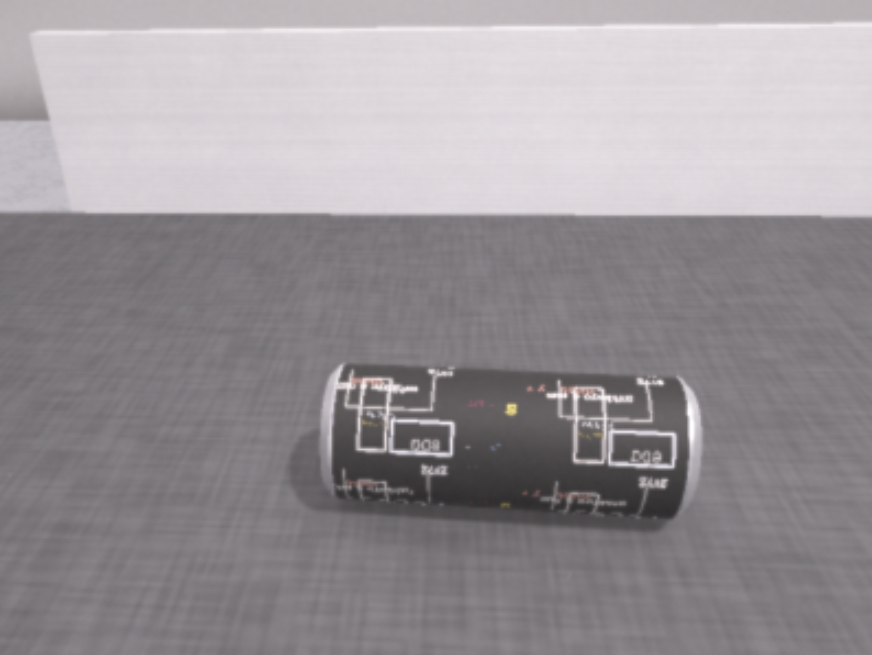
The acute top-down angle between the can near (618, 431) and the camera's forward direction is 86°.
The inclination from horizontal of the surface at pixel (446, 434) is 54°.
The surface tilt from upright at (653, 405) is 69°.
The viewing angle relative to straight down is 63°.
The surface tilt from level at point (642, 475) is 78°.
